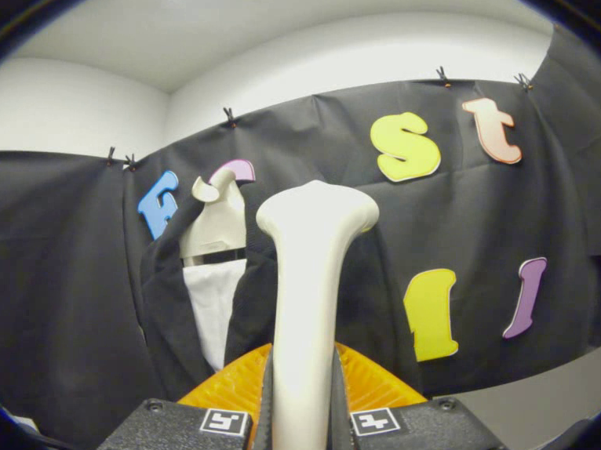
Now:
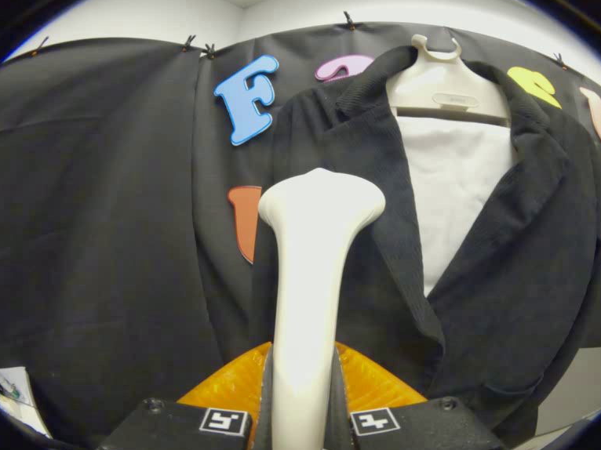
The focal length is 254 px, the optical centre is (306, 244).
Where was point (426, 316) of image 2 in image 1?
hidden
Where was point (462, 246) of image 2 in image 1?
[225, 357]
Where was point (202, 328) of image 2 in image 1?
hidden
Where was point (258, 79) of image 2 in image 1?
[165, 197]
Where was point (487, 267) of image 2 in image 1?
hidden
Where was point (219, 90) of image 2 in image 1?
[140, 207]
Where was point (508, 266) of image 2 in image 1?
hidden
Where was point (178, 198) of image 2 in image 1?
[124, 304]
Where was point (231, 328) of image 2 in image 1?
hidden
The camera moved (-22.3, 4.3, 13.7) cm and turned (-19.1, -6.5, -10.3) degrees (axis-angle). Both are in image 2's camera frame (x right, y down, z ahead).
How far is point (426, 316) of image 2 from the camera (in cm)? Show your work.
Match in image 1: hidden, so can't triangulate
Depth by eye ≈ 19.6 cm
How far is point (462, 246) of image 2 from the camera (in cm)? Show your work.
Match in image 1: (225, 357)
Lens distortion: too large to triangulate
Depth by eye ≈ 19.0 cm
